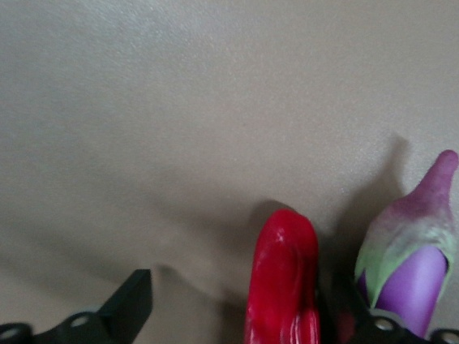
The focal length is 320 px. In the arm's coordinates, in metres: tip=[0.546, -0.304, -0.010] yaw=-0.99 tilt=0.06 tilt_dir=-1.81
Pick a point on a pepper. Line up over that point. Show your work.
Pepper: at (281, 320)
Spot straight below the gripper: (242, 291)
Gap right in the image ≈ 0.017 m
Gap up in the image ≈ 0.003 m
Image right, in the arm's axes = (cos(yaw), sin(yaw)) = (cos(-0.99), sin(-0.99)) = (0.549, -0.836)
Image up, in the arm's axes = (-sin(yaw), cos(yaw)) = (0.836, 0.549)
Move = gap right × image right + gap up × image up = 0.017 × (0.549, -0.836) + 0.003 × (0.836, 0.549) = (0.012, -0.013) m
Target = tip + move = (0.546, -0.304) + (0.012, -0.013) = (0.558, -0.317) m
Distance to move = √(0.012² + (-0.013)²) = 0.018 m
Lined up before moving (within 0.02 m)? 0.018 < 0.02, so yes
